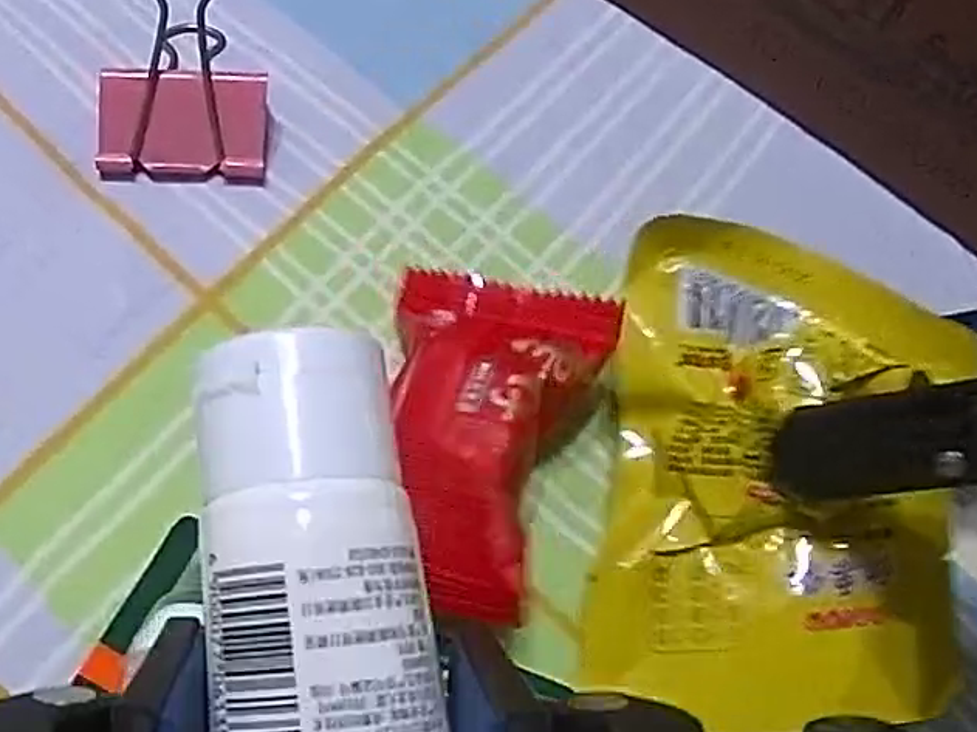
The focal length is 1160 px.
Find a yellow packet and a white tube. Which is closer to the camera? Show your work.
Yellow packet: pixel (759, 499), depth: about 21.3 cm
White tube: pixel (316, 562), depth: about 14.1 cm
Depths: 14.1 < 21.3
Answer: white tube
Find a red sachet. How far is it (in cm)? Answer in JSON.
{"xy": [488, 435], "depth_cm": 22.3}
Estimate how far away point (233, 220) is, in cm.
26.9
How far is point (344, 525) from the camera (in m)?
0.143
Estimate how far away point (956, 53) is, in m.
0.250
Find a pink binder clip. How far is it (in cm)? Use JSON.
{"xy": [185, 126], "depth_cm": 27.0}
